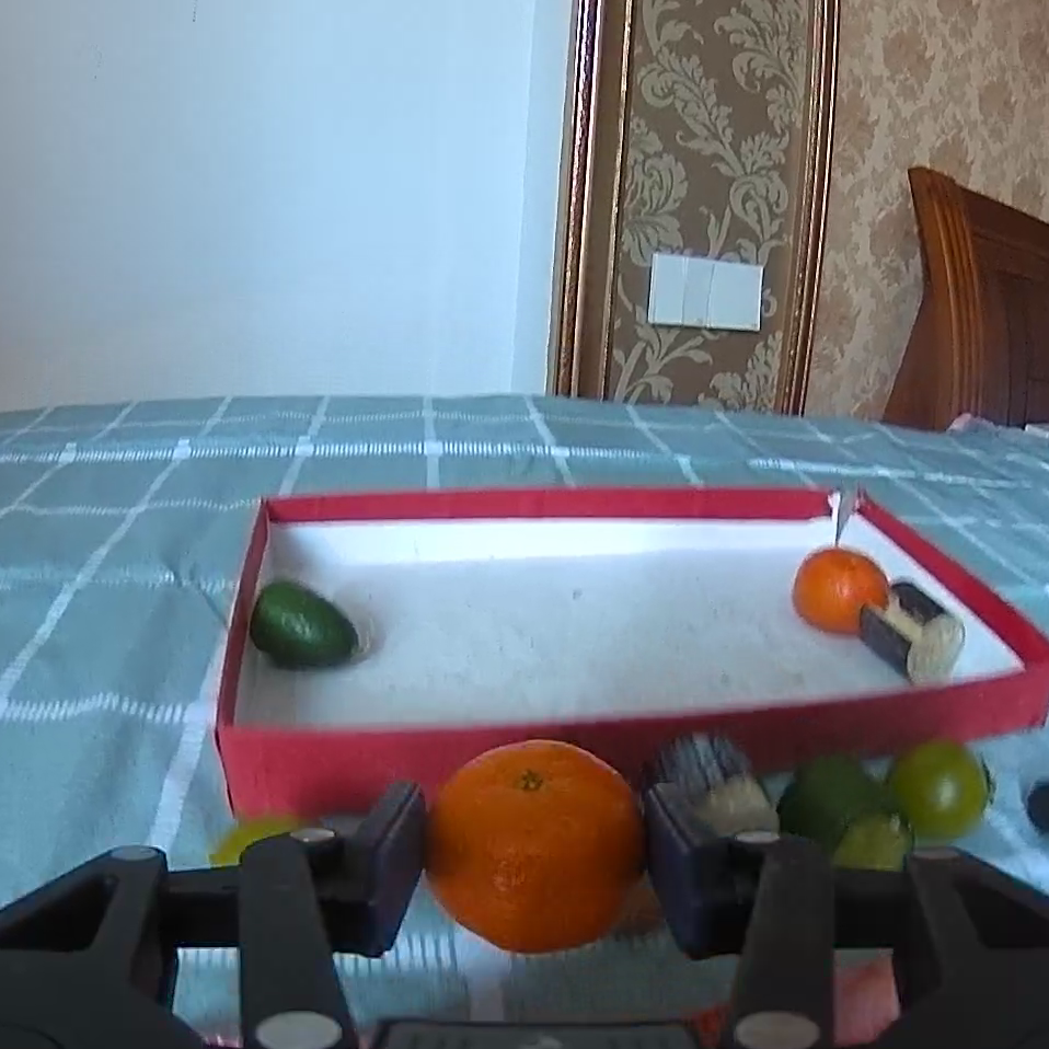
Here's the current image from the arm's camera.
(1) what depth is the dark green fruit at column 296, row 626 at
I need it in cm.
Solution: 28.6
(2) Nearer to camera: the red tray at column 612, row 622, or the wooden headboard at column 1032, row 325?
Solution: red tray
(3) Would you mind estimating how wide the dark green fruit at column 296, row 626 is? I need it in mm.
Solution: 40
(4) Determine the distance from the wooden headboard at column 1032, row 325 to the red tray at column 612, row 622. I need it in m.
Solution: 1.302
